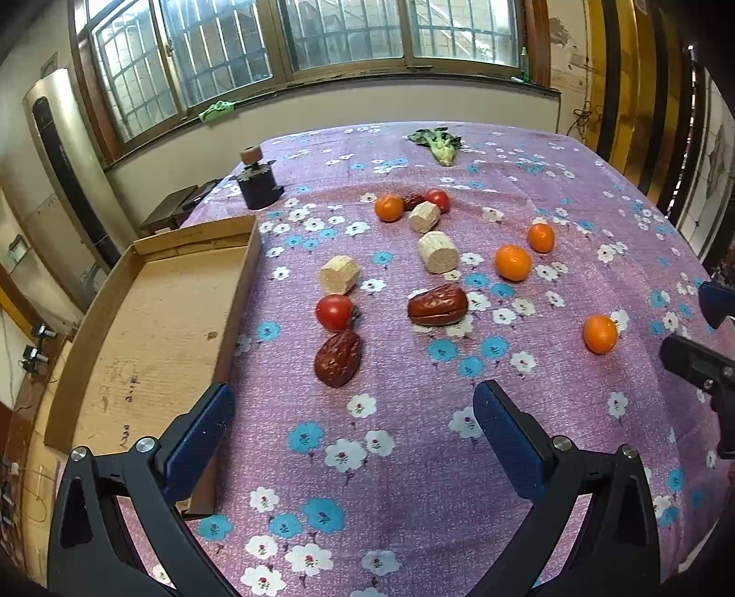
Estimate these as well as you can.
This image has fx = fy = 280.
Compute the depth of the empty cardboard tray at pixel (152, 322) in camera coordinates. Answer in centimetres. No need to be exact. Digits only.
25

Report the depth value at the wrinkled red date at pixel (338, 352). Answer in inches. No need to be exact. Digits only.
8

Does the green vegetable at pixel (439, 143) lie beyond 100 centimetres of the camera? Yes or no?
no

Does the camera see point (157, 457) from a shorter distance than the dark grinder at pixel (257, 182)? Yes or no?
yes

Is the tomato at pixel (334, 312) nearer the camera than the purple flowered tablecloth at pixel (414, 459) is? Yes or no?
no

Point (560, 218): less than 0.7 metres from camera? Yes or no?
yes

